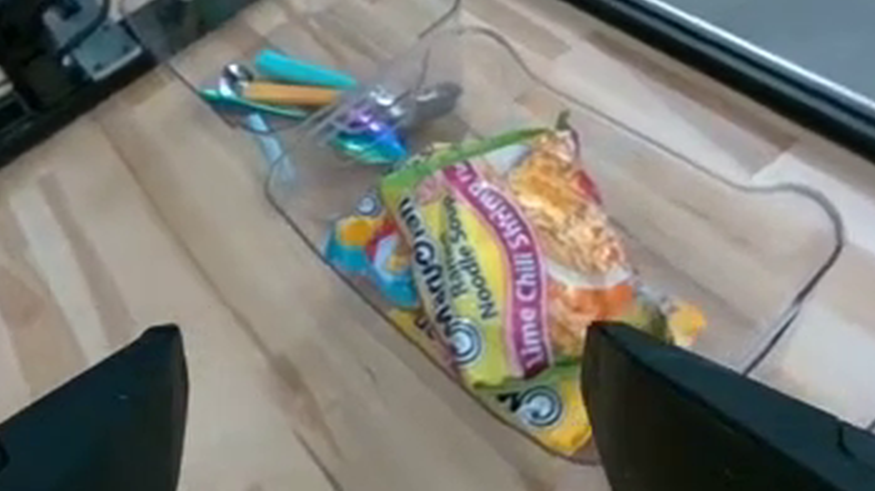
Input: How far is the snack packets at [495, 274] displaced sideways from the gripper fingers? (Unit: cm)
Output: 7.0 cm to the right
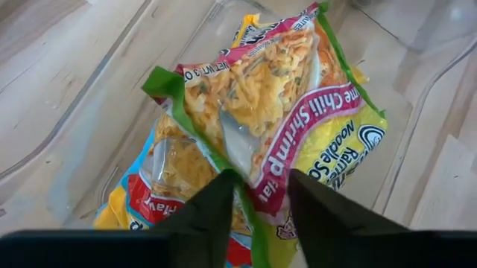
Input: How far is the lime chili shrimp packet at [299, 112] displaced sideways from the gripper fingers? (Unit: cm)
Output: 1.8 cm to the right
